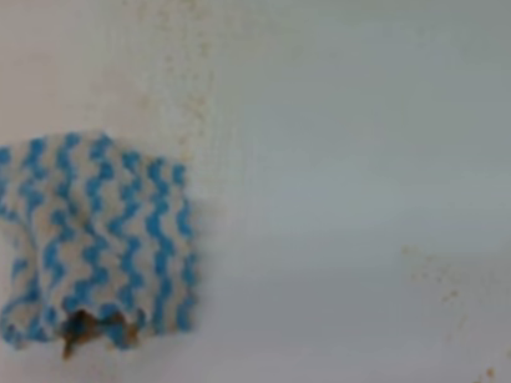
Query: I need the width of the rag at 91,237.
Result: ~2.8 inches.
